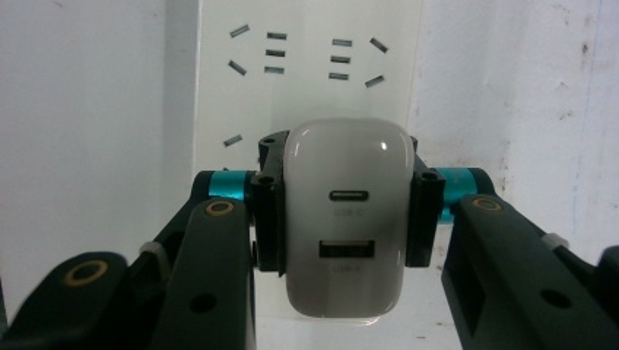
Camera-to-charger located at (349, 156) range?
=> approx. 3 inches
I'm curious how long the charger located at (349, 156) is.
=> approx. 2 inches
